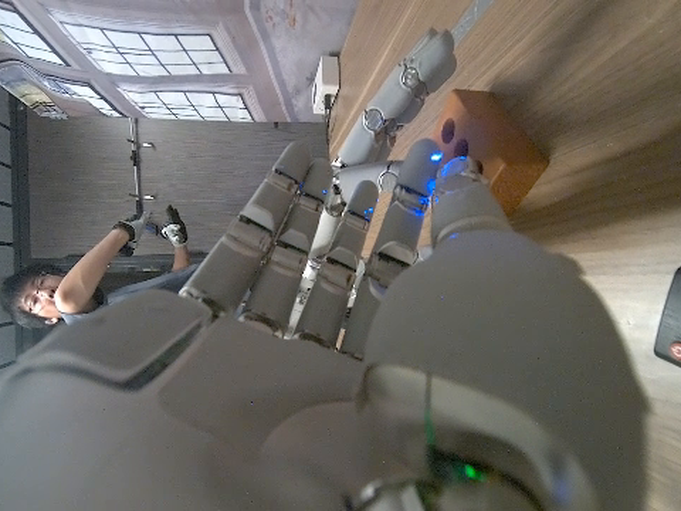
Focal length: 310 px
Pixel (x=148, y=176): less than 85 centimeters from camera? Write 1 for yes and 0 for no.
0
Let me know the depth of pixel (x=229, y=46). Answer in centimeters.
Its depth is about 73.3 centimeters.
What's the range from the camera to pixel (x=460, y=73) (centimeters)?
Its depth is about 34.8 centimeters.
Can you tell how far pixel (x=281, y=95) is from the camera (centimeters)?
I'd estimate 96.0 centimeters.
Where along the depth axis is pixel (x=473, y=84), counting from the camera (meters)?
I'd say 0.327 meters.
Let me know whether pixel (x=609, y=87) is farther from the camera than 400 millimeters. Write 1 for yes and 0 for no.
0
